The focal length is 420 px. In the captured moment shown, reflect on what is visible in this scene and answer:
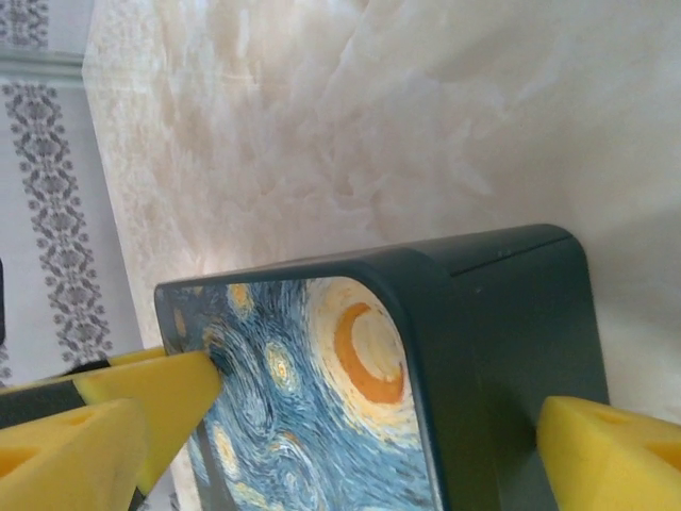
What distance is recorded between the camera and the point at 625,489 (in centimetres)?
6.7

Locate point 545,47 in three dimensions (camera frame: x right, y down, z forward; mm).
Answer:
(57, -59, 115)

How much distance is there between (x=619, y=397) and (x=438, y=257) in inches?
3.06

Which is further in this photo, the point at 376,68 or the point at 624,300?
the point at 376,68

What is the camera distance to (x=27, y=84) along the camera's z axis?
0.65m

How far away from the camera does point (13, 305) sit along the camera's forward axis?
0.61 m

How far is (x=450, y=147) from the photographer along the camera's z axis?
0.14 m

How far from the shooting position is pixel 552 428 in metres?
0.09

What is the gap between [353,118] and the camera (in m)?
0.18

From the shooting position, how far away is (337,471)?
96 mm

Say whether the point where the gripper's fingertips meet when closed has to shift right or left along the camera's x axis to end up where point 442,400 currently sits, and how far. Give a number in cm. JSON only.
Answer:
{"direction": "right", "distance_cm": 1.7}

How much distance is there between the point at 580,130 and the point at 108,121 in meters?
0.61

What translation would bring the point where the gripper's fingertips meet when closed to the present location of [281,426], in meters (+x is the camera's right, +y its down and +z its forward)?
(-0.017, 0.010, 0.022)

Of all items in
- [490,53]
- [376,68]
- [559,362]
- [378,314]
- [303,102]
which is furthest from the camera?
[303,102]

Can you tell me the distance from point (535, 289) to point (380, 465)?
0.05 metres

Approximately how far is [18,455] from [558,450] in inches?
4.05

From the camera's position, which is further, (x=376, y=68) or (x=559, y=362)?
(x=376, y=68)

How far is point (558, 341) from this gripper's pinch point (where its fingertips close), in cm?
5.6

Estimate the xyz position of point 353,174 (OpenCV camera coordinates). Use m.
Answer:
(0.006, -0.038, 0.187)

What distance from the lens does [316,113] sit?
0.20 meters

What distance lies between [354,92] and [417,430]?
14.5 centimetres

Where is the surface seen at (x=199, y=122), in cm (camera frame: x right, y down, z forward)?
(-10.6, -10.3, 31.4)

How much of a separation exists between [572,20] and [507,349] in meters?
0.09

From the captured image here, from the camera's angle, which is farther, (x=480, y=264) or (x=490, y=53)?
(x=490, y=53)

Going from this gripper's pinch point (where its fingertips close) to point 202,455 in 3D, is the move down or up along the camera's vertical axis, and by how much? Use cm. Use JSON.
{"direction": "down", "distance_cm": 5.2}

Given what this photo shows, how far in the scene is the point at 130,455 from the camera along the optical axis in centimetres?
8.8

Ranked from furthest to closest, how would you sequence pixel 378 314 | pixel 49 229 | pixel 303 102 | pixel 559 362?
pixel 49 229 → pixel 303 102 → pixel 559 362 → pixel 378 314
